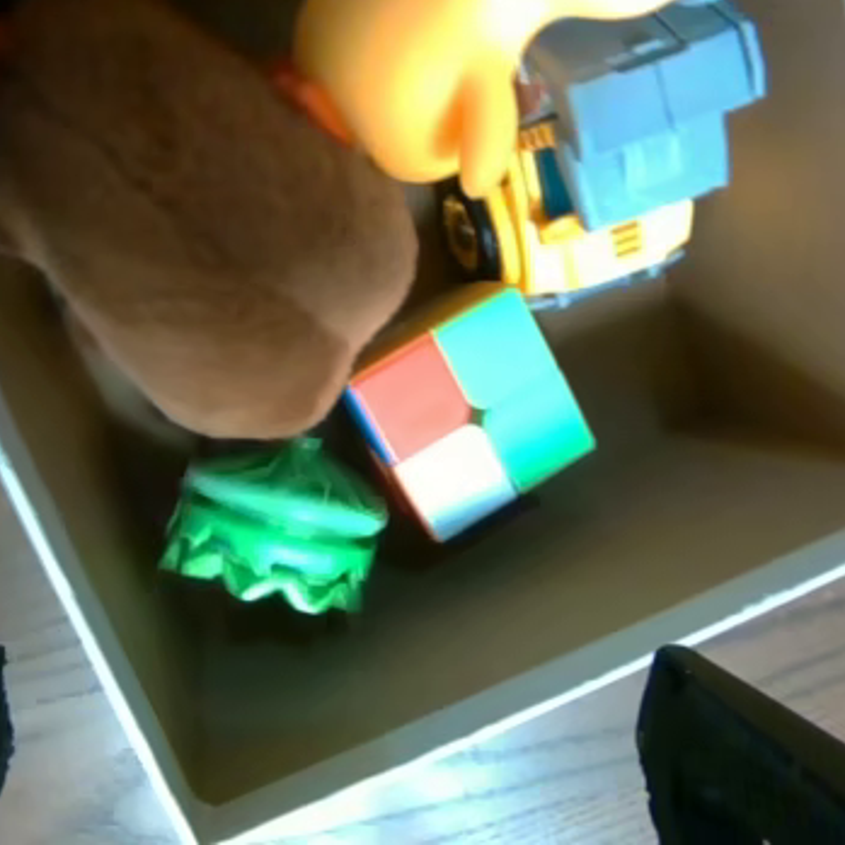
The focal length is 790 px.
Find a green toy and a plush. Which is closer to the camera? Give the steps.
Green toy: at (267, 531), depth ≈ 19.4 cm
Plush: at (199, 240), depth ≈ 15.3 cm
Compare the depths: 15.3 < 19.4
Answer: plush
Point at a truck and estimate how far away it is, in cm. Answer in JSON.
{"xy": [613, 153], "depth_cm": 17.0}
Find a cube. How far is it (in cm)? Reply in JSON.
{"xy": [468, 410], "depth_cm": 19.4}
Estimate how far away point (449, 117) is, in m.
0.16
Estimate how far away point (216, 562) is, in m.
0.20
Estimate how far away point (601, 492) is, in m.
0.23
